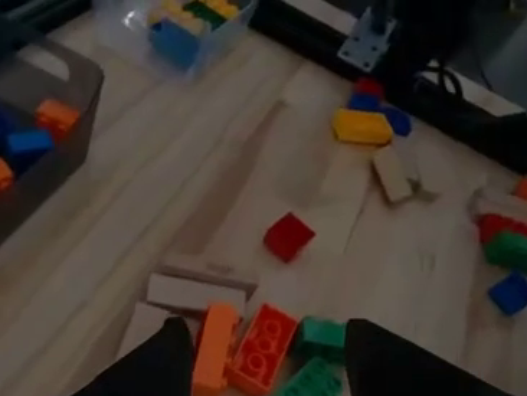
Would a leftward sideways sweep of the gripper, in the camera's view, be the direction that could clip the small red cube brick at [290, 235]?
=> no
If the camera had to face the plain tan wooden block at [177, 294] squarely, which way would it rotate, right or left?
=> left
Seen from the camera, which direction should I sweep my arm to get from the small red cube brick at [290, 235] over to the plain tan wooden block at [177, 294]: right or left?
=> left
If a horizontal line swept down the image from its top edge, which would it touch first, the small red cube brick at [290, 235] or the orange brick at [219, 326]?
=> the small red cube brick
